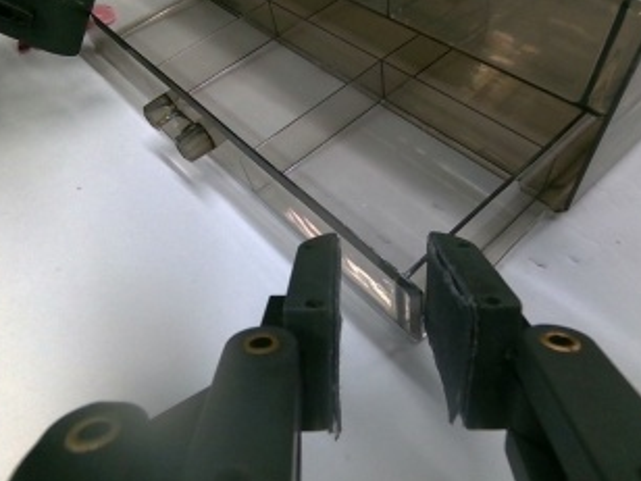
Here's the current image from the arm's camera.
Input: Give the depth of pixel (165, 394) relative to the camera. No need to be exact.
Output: 124 millimetres
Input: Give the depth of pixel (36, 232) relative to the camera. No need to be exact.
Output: 168 millimetres
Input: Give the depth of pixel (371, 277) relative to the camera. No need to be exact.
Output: 119 millimetres
